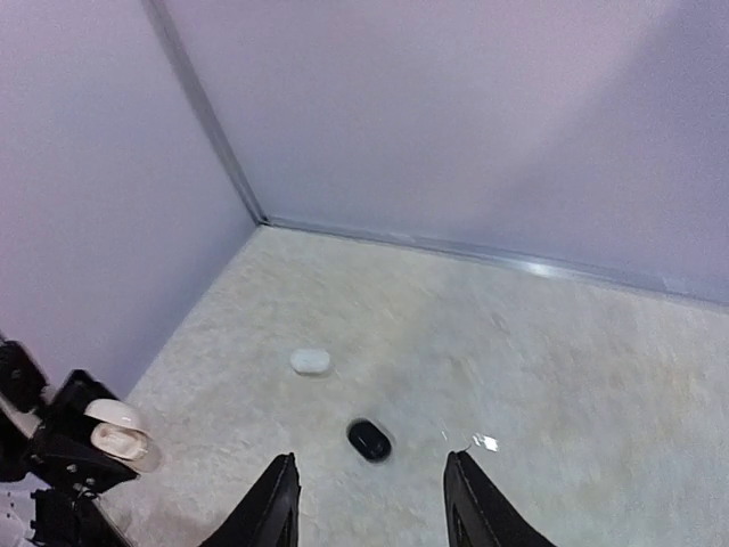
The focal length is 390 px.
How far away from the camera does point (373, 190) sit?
2.361 feet

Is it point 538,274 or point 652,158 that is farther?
point 538,274

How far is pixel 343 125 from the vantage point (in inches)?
24.98

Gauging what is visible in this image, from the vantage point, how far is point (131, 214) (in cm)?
65.6

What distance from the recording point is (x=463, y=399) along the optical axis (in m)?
0.497

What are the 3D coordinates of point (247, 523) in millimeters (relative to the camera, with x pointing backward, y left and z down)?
(-60, 22, 47)

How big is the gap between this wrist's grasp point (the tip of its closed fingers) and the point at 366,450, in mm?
409

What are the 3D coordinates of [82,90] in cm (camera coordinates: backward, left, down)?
(-50.4, 49.8, -31.9)

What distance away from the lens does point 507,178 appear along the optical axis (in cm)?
55.6

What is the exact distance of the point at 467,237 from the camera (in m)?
0.691

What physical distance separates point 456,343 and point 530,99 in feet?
1.185

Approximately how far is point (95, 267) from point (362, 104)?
56.3 cm

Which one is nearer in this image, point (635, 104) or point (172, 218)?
point (635, 104)

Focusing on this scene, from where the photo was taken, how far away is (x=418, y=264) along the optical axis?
2.271 feet

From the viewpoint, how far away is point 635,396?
42.0cm

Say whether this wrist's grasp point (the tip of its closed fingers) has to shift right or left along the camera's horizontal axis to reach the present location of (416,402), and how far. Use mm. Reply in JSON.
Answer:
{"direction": "right", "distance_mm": 68}

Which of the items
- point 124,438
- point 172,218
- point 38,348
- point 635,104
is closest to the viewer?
point 124,438

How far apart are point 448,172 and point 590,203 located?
232mm

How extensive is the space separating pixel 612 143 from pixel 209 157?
775mm

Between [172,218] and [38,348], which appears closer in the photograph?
[38,348]

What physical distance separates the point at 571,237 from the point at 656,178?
0.590 feet

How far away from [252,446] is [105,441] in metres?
0.357

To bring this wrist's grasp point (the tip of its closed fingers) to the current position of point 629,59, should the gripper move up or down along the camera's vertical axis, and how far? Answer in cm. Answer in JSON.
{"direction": "up", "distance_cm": 30.1}

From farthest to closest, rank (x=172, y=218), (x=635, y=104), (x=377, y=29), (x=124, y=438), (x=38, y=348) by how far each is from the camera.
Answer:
1. (x=172, y=218)
2. (x=38, y=348)
3. (x=377, y=29)
4. (x=635, y=104)
5. (x=124, y=438)

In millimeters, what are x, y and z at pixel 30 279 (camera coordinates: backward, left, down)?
(-491, 574, 13)

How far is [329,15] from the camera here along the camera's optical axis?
1.578ft

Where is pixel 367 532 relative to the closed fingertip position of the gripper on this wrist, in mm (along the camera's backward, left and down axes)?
(-309, 0, 266)
